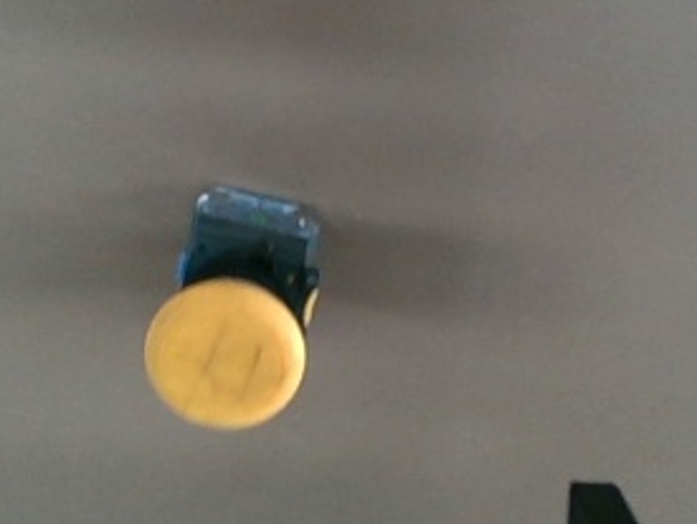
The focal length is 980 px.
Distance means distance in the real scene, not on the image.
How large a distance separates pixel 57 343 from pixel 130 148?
72 millimetres

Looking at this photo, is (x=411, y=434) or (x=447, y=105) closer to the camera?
(x=447, y=105)

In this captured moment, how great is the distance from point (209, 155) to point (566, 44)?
113mm

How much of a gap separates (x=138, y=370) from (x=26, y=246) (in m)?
0.055

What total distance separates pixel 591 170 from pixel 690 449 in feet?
0.356

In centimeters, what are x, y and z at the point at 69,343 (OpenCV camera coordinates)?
(-9.1, 2.6, 32.4)

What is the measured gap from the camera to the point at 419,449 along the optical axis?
341mm

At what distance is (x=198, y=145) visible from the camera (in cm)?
29.8

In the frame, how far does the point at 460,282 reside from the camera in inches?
12.46

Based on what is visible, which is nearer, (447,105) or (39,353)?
(447,105)

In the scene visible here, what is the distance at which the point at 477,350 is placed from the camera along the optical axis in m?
0.326

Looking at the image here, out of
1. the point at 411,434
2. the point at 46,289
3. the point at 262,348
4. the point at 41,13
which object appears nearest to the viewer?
the point at 262,348

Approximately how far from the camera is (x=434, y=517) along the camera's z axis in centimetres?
35.2

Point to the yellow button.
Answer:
(226,350)

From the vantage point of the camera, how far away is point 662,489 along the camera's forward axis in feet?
1.142

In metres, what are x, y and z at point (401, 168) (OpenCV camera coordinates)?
(0.016, -0.029, 0.301)

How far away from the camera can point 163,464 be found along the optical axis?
13.47 inches

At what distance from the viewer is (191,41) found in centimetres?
28.5
